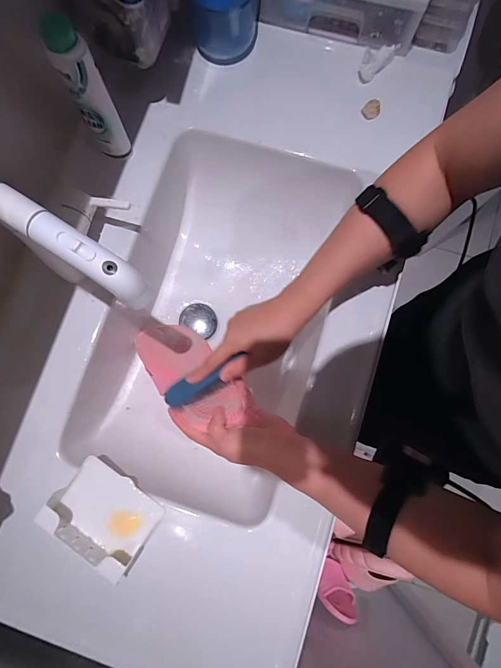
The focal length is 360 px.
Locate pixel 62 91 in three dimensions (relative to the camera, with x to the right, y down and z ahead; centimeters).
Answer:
(-24.4, -31.4, 46.2)

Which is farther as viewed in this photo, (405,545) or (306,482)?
(306,482)

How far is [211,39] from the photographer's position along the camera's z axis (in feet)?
1.704

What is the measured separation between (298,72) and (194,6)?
172mm

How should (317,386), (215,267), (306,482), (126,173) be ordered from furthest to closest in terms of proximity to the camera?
(215,267) > (126,173) > (317,386) > (306,482)

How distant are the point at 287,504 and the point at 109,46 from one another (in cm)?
62.3

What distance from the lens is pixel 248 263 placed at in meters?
0.633

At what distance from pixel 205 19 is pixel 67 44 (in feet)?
0.732

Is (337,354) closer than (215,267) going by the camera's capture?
Yes

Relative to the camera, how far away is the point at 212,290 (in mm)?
638

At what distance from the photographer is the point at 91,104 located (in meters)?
0.429

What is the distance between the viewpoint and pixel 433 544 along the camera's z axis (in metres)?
0.284

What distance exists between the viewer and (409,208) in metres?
0.353

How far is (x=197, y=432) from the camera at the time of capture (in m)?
0.429

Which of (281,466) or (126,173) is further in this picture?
(126,173)

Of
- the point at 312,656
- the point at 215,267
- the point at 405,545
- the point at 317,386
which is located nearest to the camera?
the point at 405,545

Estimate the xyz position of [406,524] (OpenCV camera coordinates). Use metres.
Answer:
(0.131, 0.162, 0.301)

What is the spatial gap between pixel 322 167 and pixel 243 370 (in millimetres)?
329

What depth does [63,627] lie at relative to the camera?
40.3 centimetres

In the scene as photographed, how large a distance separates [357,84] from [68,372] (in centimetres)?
59.3

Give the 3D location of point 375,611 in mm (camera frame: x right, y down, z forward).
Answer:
(279, 621, 786)

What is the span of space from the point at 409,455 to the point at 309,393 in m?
0.131

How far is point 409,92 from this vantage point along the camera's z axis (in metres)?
0.557
